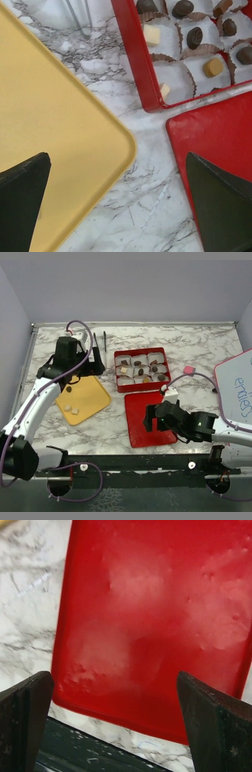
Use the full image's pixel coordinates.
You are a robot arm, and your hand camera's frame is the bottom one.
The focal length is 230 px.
| remaining stroke from the fingertips to the flat red lid at 160,599 | 0.11 m |
| sideways offset of the flat red lid at 160,599 from fingertips | right: 0.05 m |
